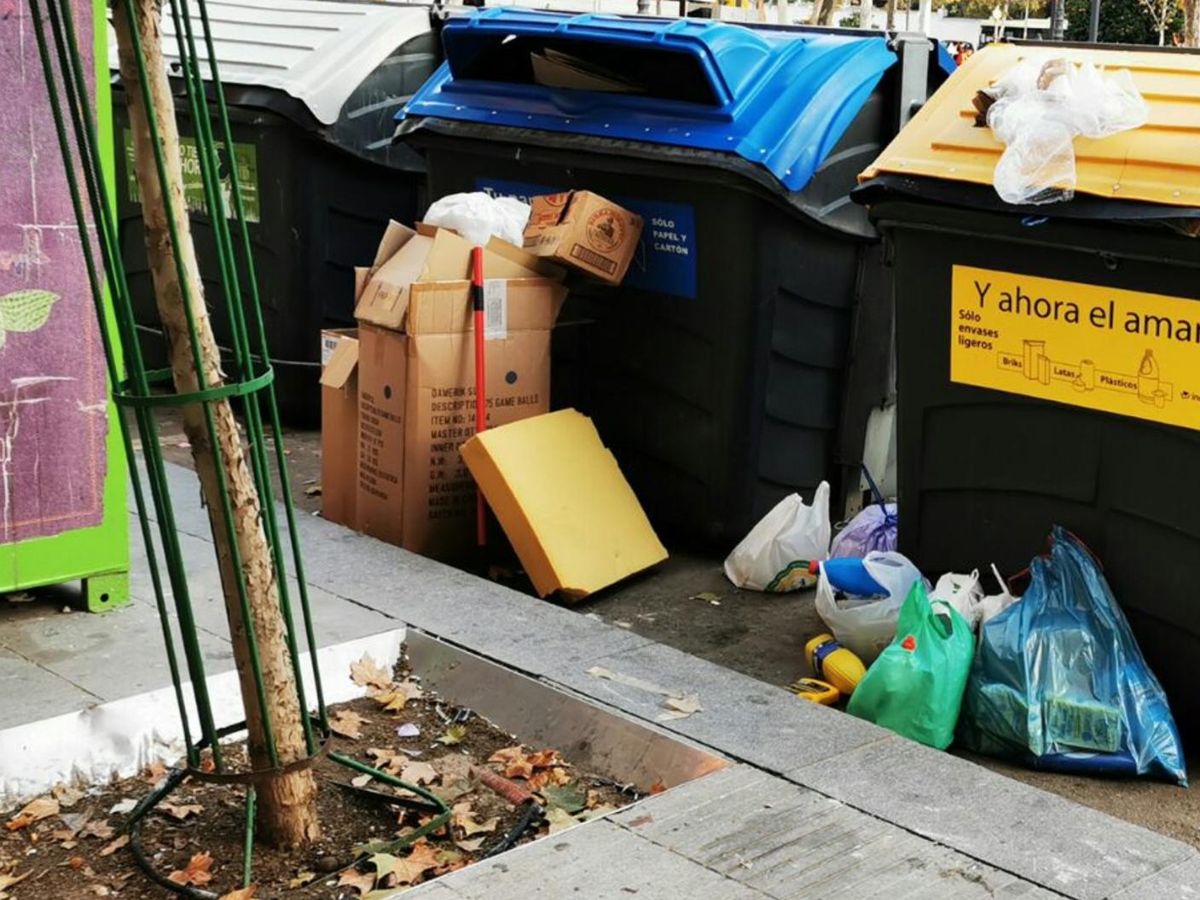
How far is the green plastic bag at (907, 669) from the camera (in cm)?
384.6
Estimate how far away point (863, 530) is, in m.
4.898
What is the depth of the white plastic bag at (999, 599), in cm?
407.8
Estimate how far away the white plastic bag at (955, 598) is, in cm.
414.5
